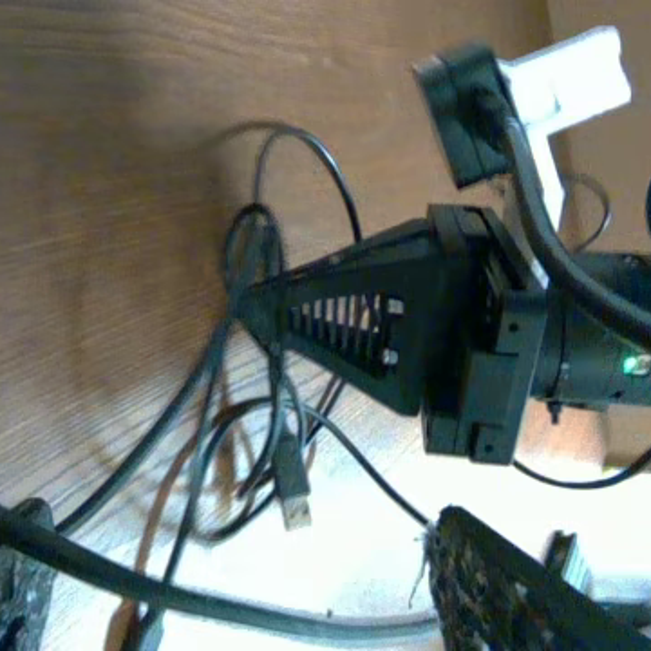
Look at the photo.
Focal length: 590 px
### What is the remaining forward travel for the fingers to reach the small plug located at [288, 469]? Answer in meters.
0.131

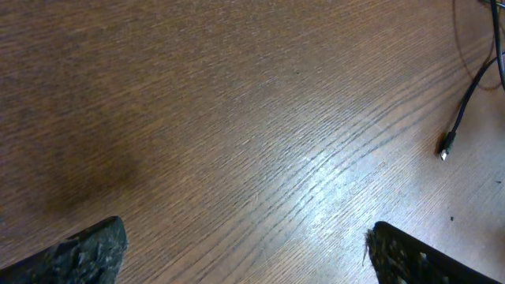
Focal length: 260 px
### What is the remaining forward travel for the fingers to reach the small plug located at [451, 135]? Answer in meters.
0.145

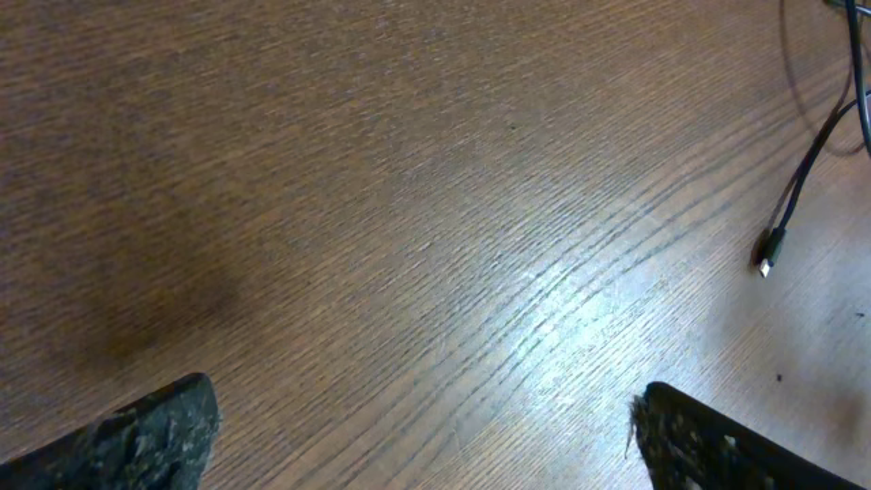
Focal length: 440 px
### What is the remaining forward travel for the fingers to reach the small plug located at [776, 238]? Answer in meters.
0.143

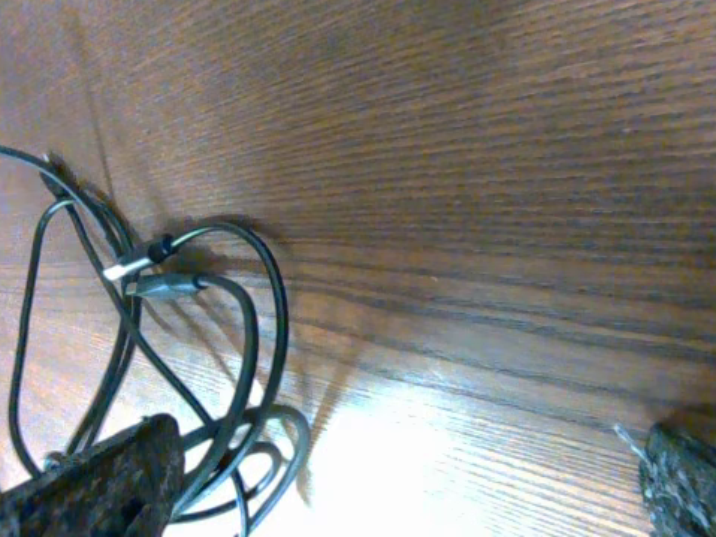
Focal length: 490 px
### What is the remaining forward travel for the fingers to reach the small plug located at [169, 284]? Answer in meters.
0.090

